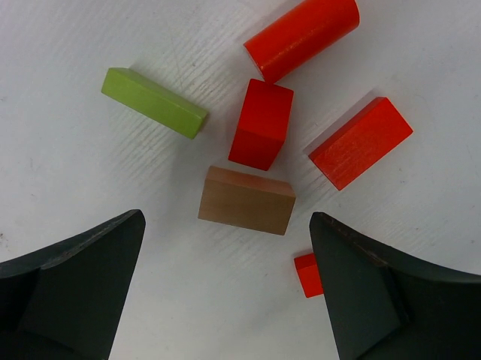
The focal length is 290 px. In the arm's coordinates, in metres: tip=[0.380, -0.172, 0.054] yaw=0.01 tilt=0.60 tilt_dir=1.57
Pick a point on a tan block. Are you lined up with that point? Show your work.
Tan block: pixel (246, 200)
Spot straight below the gripper: (227, 211)
Error right in the picture ≈ 0.011 m
Error up in the picture ≈ 0.006 m
Picture right, in the arm's axes = (cos(yaw), sin(yaw)) = (cos(0.01), sin(0.01)) = (1.000, 0.010)
Picture up, in the arm's axes = (-sin(yaw), cos(yaw)) = (-0.010, 1.000)
Move = error right × picture right + error up × picture up = 0.011 × (1.000, 0.010) + 0.006 × (-0.010, 1.000) = (0.011, 0.006) m
New position = tip + move = (0.380, -0.172) + (0.011, 0.006) = (0.391, -0.166) m
Length of the move = √(0.011² + 0.006²) = 0.013 m
Lined up (within 0.02 m)? 0.013 < 0.02, so yes
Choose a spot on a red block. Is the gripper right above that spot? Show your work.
Red block: pixel (261, 124)
Spot straight below the gripper: (227, 211)
Error right in the picture ≈ 0.017 m
Error up in the picture ≈ 0.046 m
Picture right, in the arm's axes = (cos(yaw), sin(yaw)) = (cos(0.01), sin(0.01)) = (1.000, 0.010)
Picture up, in the arm's axes = (-sin(yaw), cos(yaw)) = (-0.010, 1.000)
Move = error right × picture right + error up × picture up = 0.017 × (1.000, 0.010) + 0.046 × (-0.010, 1.000) = (0.017, 0.046) m
New position = tip + move = (0.380, -0.172) + (0.017, 0.046) = (0.397, -0.126) m
Length of the move = √(0.017² + 0.046²) = 0.049 m
Lined up (within 0.02 m)? 0.049 ≥ 0.02, so no
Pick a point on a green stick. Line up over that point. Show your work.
Green stick: pixel (153, 101)
Spot straight below the gripper: (227, 211)
Error right in the picture ≈ -0.034 m
Error up in the picture ≈ 0.056 m
Picture right, in the arm's axes = (cos(yaw), sin(yaw)) = (cos(0.01), sin(0.01)) = (1.000, 0.010)
Picture up, in the arm's axes = (-sin(yaw), cos(yaw)) = (-0.010, 1.000)
Move = error right × picture right + error up × picture up = -0.034 × (1.000, 0.010) + 0.056 × (-0.010, 1.000) = (-0.035, 0.056) m
New position = tip + move = (0.380, -0.172) + (-0.035, 0.056) = (0.345, -0.116) m
Length of the move = √((-0.035)² + 0.056²) = 0.066 m
Already lined up (within 0.02 m)? 0.066 ≥ 0.02, so no
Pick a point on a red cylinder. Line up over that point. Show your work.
Red cylinder: pixel (302, 39)
Spot straight below the gripper: (227, 211)
Error right in the picture ≈ 0.035 m
Error up in the picture ≈ 0.085 m
Picture right, in the arm's axes = (cos(yaw), sin(yaw)) = (cos(0.01), sin(0.01)) = (1.000, 0.010)
Picture up, in the arm's axes = (-sin(yaw), cos(yaw)) = (-0.010, 1.000)
Move = error right × picture right + error up × picture up = 0.035 × (1.000, 0.010) + 0.085 × (-0.010, 1.000) = (0.034, 0.085) m
New position = tip + move = (0.380, -0.172) + (0.034, 0.085) = (0.414, -0.087) m
Length of the move = √(0.034² + 0.085²) = 0.092 m
Already lined up (within 0.02 m)? 0.092 ≥ 0.02, so no
